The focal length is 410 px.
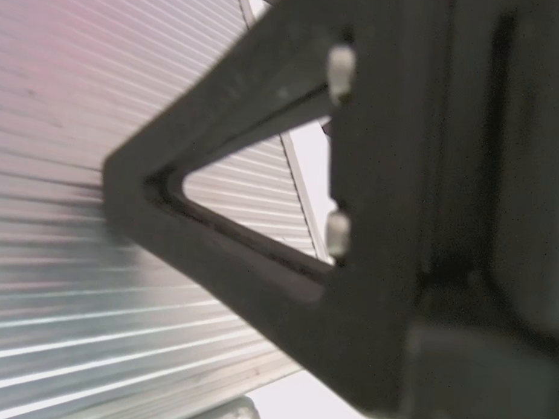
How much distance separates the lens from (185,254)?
8.1cm

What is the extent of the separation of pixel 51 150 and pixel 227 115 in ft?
0.156

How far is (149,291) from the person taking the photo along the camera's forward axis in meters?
0.099

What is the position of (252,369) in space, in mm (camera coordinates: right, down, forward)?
(-8, 46, 118)

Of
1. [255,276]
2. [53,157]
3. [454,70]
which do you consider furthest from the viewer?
[53,157]

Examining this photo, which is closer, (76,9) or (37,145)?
(37,145)

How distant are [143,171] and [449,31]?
0.063m

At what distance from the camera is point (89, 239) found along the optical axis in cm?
9.2

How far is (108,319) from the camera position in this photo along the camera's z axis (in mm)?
88

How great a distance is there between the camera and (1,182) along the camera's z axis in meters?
0.080

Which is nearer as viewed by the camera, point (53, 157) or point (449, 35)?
point (449, 35)

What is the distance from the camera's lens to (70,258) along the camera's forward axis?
86mm

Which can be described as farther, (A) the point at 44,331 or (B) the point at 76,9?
(B) the point at 76,9

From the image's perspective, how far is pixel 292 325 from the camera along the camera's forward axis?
6.4 centimetres

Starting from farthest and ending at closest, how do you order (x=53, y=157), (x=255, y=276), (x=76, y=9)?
1. (x=76, y=9)
2. (x=53, y=157)
3. (x=255, y=276)

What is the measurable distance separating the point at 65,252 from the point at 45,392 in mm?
29

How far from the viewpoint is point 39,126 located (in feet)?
0.302

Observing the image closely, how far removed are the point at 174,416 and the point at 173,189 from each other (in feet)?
0.169

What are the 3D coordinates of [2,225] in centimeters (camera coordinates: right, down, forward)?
(-5.6, 0.3, 7.7)

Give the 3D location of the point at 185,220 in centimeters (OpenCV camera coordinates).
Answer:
(-2.0, 0.3, 8.5)

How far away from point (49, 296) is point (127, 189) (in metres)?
0.028

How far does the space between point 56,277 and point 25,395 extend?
23 mm

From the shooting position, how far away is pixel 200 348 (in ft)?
0.346
